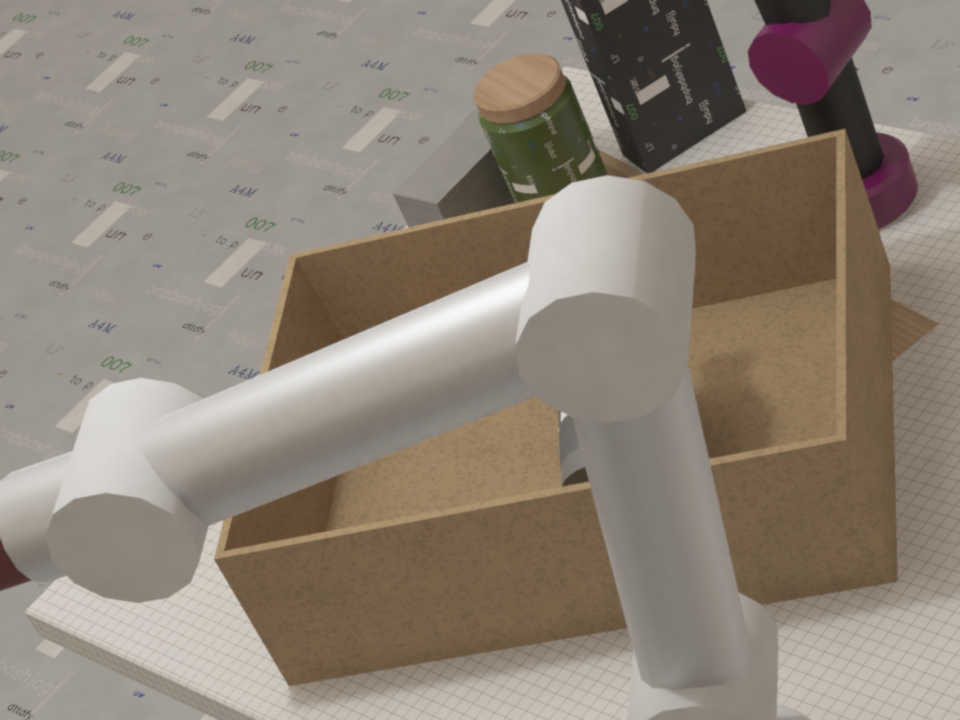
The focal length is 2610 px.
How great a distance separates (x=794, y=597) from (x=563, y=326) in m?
0.45

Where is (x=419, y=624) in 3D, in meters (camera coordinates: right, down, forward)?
(-0.038, 0.165, 1.634)

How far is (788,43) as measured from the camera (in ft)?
5.68

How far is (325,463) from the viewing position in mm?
1294

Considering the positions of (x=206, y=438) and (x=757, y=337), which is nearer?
(x=206, y=438)

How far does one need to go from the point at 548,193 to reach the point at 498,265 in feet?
0.42

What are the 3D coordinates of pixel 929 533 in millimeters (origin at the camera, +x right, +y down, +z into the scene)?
(273, 105, 1587)

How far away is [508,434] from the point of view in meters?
1.79

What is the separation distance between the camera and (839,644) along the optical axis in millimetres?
1545

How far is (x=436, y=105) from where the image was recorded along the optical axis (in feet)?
11.22

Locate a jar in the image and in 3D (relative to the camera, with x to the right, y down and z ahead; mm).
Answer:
(536, 127), at (41, -168, 1890)

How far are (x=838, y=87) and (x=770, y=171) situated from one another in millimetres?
81

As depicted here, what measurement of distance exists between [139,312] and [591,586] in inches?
70.36

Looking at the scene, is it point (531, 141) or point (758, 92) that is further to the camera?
point (758, 92)

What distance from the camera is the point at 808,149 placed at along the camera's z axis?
1725 millimetres

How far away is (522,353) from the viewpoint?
1.21 metres

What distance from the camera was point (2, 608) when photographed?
2.95 meters
